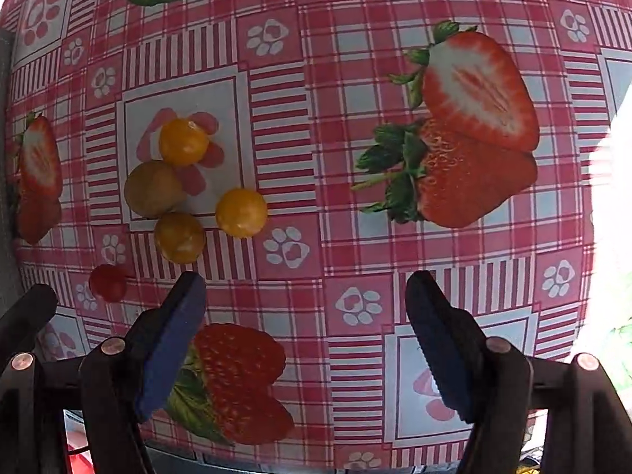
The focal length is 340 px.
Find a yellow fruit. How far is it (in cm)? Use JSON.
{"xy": [178, 235], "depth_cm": 13.6}
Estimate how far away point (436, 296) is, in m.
0.090
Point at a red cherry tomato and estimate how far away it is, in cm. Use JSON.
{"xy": [107, 282], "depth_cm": 14.9}
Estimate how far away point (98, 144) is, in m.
0.163
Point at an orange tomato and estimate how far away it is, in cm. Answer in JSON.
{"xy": [181, 139], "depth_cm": 13.6}
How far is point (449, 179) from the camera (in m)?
0.132
